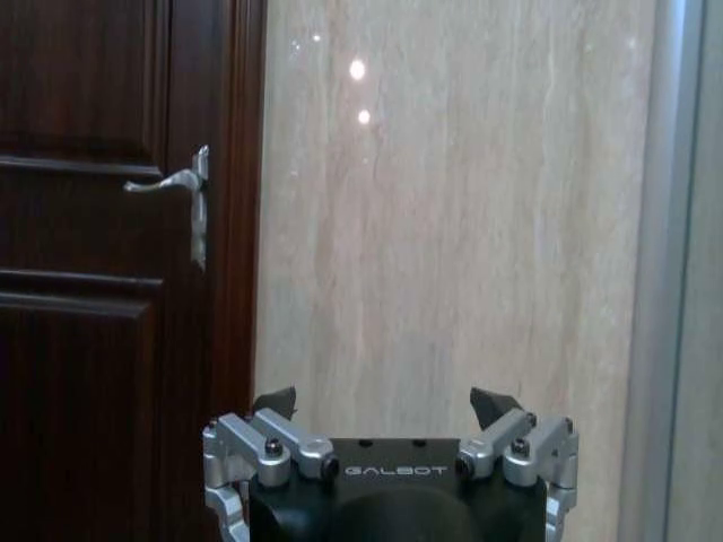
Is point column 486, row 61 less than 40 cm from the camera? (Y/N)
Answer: N.
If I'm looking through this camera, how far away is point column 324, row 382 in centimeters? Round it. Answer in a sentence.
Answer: It's 49 cm away.
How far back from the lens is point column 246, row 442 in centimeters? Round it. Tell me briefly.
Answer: 13 cm.
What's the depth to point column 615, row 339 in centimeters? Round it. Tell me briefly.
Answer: Depth: 49 cm.
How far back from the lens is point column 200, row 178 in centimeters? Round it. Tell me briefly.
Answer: Roughly 56 cm from the viewpoint.
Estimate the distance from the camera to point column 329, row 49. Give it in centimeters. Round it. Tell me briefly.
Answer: Roughly 48 cm from the viewpoint.
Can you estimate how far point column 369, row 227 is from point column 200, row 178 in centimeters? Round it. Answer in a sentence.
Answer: It comes to 28 cm.
